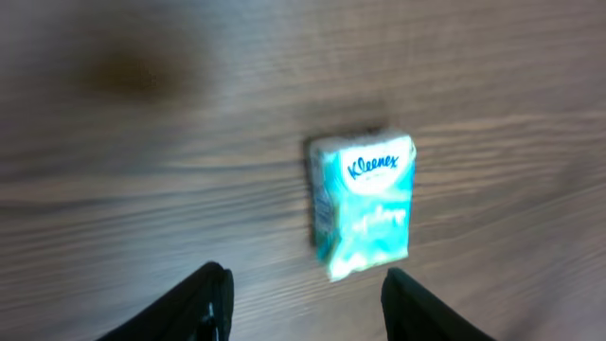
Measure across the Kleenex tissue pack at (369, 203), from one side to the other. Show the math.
Physical size ~ 5.4 cm
Edges: (313, 208), (410, 201)
Apparent size = sqrt((410 - 313)**2 + (208 - 201)**2) = 97 px
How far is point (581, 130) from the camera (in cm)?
24.9
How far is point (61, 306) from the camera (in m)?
0.151
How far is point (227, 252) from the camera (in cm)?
17.3
